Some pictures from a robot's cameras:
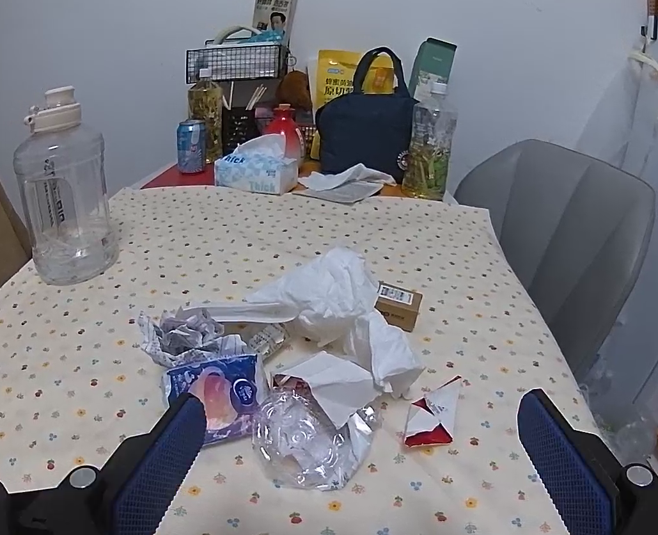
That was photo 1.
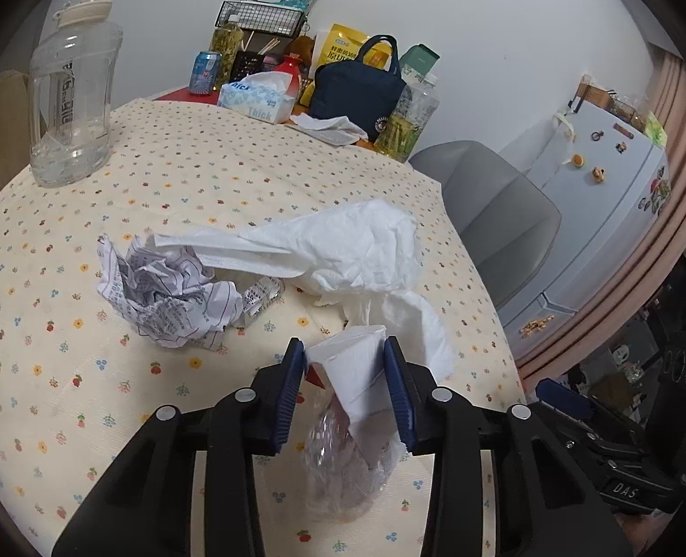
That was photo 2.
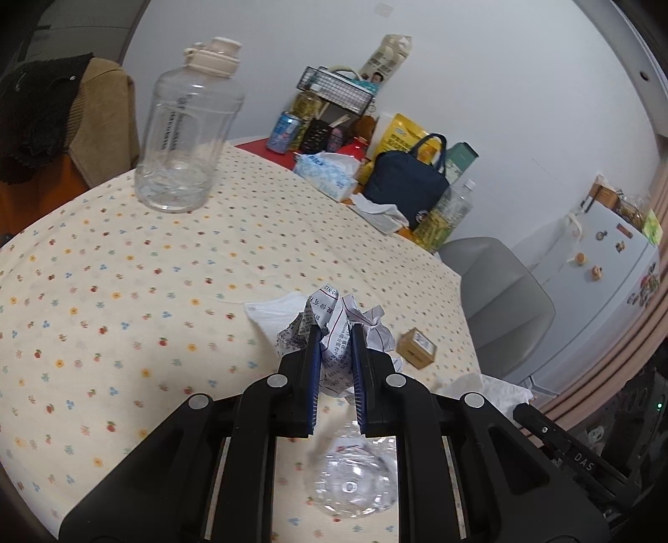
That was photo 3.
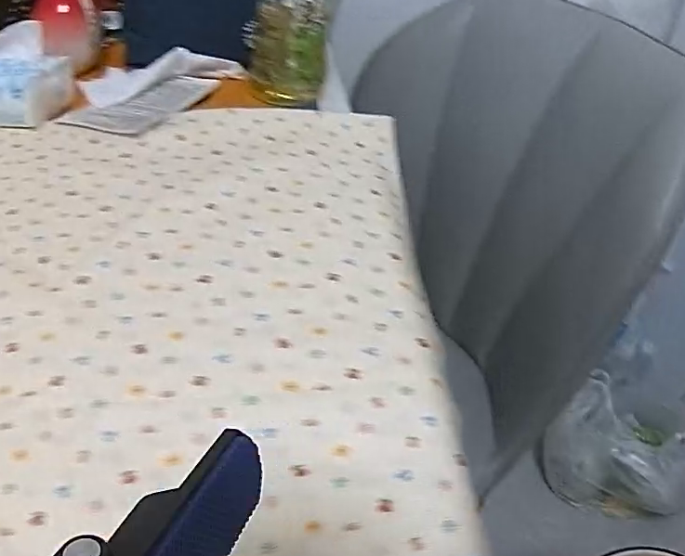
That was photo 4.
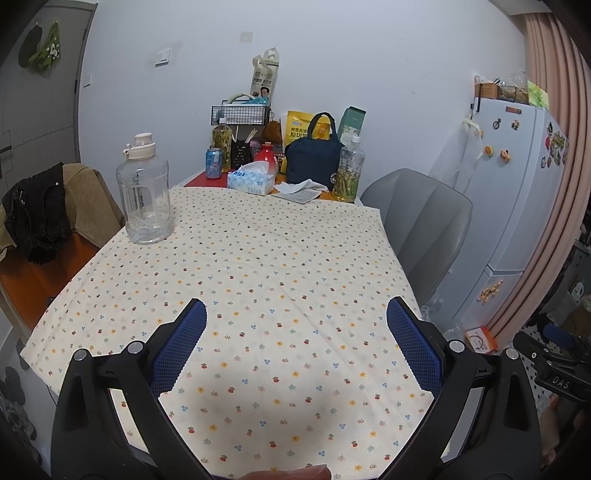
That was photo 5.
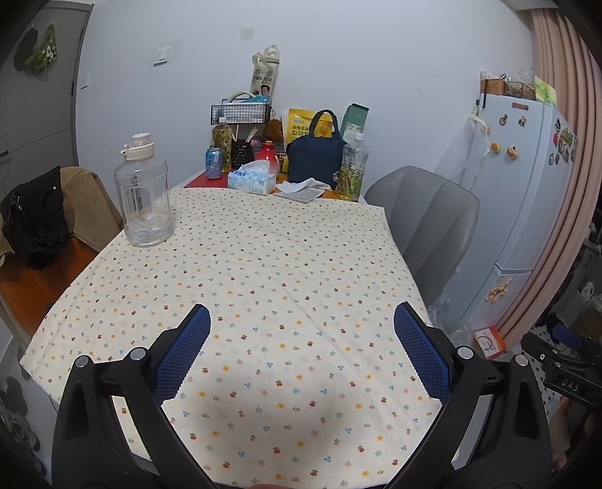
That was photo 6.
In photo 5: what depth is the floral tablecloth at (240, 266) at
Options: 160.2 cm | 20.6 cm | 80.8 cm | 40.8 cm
40.8 cm
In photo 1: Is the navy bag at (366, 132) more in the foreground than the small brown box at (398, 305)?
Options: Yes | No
No
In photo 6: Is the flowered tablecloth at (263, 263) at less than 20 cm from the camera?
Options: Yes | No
No
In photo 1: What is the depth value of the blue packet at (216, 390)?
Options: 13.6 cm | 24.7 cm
24.7 cm
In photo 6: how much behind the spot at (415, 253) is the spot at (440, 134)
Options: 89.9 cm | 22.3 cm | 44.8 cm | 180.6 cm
22.3 cm
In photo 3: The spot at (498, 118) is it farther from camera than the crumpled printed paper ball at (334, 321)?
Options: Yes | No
Yes
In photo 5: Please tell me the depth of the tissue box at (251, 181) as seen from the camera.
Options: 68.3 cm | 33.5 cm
68.3 cm
